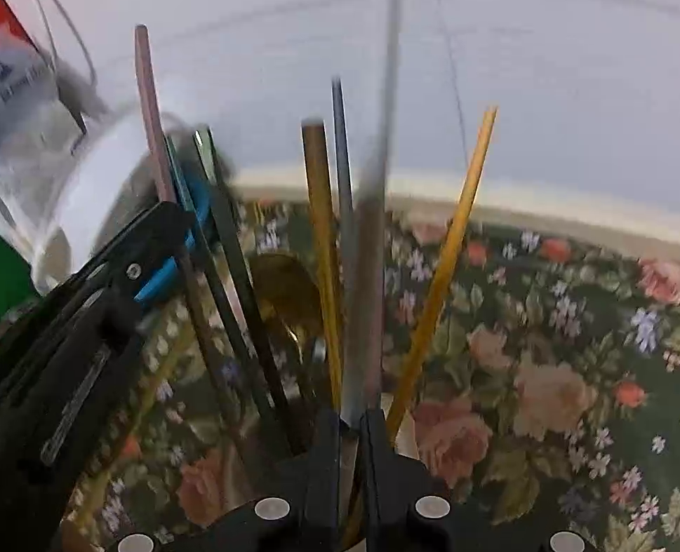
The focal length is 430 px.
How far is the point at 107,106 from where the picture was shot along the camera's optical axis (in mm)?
404

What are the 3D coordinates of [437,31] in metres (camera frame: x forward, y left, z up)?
(0.226, -0.058, 0.148)

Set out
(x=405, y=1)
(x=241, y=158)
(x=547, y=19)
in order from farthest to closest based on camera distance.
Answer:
1. (x=241, y=158)
2. (x=405, y=1)
3. (x=547, y=19)

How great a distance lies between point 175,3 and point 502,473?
1.313ft

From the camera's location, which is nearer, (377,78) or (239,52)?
(377,78)

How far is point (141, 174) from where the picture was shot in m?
0.308

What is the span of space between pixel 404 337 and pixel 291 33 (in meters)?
0.231

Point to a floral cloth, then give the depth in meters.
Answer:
[668,387], 0.220 meters

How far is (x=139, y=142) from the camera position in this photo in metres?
0.295

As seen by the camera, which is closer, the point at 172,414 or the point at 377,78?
the point at 377,78

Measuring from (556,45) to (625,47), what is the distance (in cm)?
4.1

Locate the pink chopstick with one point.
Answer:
(151, 114)

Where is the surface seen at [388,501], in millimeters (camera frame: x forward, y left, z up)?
(74, -9, -43)

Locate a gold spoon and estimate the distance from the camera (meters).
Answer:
(286, 290), 0.177 meters

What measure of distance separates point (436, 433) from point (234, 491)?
14.5 centimetres

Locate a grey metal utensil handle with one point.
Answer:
[378, 189]

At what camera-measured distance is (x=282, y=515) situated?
0.070 m

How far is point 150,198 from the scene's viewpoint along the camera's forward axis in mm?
377

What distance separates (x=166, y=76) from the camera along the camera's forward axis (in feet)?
1.113

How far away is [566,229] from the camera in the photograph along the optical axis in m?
0.287

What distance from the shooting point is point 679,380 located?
0.720 ft
